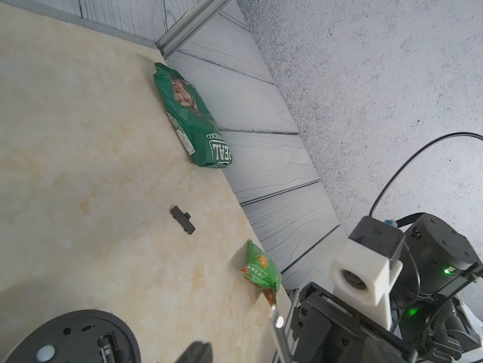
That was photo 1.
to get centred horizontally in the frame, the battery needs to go right.
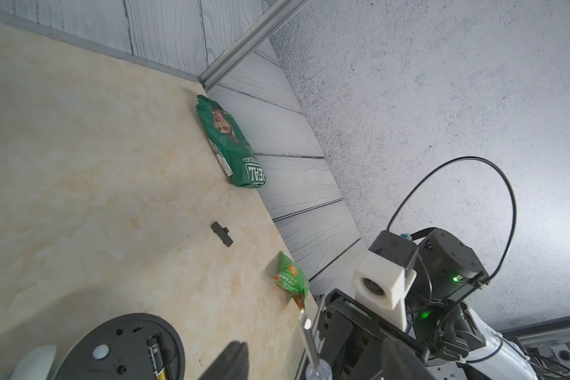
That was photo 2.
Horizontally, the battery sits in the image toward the left.
